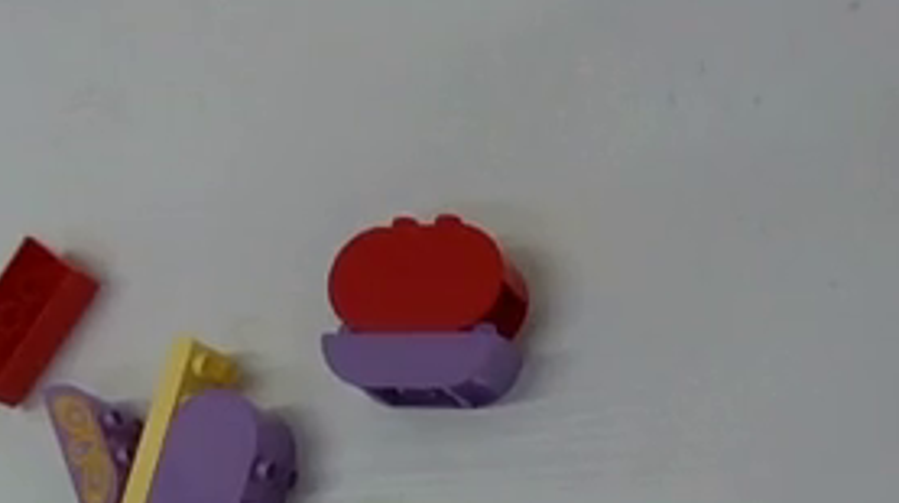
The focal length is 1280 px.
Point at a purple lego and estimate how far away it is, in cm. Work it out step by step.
Pixel: (232, 455)
Endpoints: (161, 463), (286, 499)
Apparent span = √((286 - 161)² + (499 - 463)²) = 130 px
Real span ≈ 4.7 cm
Depth = focal length · real span / apparent span = 1280 · 4.7 / 130 = 46.3 cm
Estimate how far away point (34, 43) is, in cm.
57.6
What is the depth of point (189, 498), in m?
0.455
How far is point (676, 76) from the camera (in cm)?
43.9
